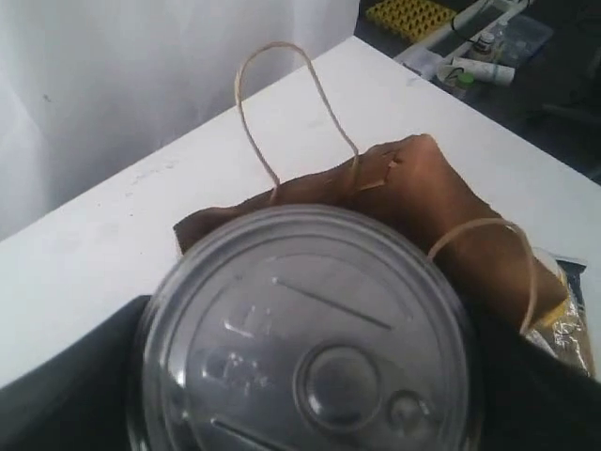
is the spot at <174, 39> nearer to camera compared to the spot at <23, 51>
no
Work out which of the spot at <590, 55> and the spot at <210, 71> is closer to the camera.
spot at <210, 71>
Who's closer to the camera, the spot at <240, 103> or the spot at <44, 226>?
spot at <44, 226>
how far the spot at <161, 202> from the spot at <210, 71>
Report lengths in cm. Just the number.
24.4
